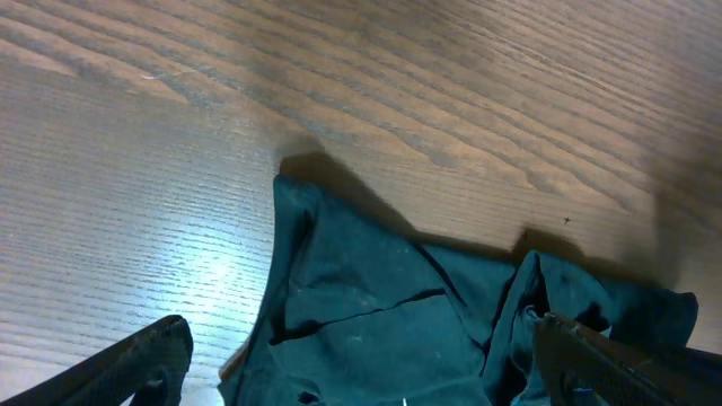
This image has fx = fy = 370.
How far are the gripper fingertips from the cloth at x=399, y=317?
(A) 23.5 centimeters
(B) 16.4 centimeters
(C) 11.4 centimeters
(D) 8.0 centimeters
(B)
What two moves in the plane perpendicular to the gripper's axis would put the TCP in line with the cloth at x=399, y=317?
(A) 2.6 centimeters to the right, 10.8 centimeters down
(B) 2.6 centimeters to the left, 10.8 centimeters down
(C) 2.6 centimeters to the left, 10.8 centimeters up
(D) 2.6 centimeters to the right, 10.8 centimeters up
(A)
